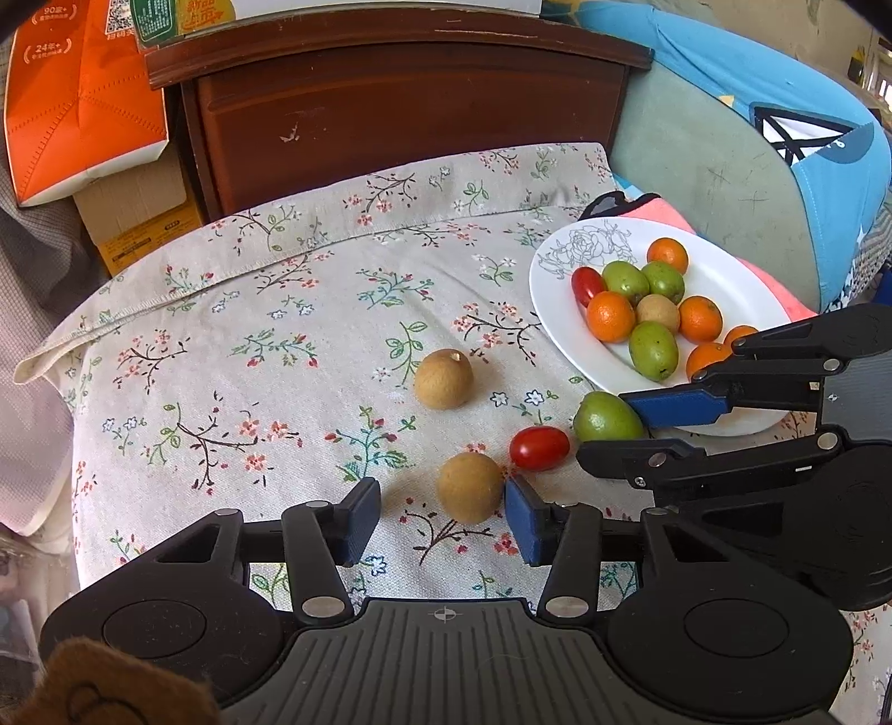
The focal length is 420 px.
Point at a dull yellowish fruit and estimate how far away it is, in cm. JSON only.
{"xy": [444, 376], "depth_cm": 18.5}
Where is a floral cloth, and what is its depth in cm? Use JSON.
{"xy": [246, 366], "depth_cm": 20.9}
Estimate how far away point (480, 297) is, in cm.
25.4
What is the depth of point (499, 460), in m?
0.186
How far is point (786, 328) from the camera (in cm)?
13.7
